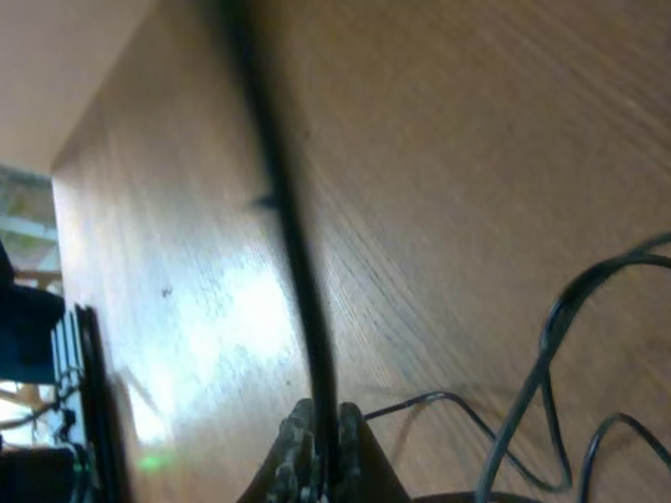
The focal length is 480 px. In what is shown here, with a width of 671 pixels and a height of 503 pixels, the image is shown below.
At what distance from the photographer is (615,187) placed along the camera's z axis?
244mm

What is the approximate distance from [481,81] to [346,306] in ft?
0.573

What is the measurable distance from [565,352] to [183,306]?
338mm

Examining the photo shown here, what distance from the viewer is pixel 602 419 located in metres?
0.222

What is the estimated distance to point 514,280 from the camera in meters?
0.265

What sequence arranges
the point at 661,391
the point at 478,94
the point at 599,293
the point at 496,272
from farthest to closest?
the point at 478,94, the point at 496,272, the point at 599,293, the point at 661,391

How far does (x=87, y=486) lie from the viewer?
0.437 meters

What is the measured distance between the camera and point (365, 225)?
1.116 ft

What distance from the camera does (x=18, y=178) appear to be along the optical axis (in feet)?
7.468

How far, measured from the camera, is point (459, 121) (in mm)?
313

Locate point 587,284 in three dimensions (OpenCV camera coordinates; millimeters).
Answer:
(127, 17, 241)

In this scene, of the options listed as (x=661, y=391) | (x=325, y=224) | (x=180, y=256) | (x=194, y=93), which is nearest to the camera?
(x=661, y=391)

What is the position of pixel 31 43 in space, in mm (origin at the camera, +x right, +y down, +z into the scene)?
(-427, -293, 662)

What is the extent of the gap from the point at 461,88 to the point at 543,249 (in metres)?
0.126

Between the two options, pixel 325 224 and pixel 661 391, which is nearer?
pixel 661 391

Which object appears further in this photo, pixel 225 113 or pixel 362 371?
pixel 225 113

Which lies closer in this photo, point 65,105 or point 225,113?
point 225,113

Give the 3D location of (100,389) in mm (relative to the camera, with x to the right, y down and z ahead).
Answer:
(-251, 147, 508)

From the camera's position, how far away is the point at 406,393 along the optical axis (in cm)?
28.8

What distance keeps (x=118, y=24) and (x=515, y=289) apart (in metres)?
0.696

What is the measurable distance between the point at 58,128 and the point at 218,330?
0.562 meters

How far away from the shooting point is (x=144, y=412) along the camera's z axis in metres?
0.451

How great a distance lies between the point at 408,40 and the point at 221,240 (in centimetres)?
23.5
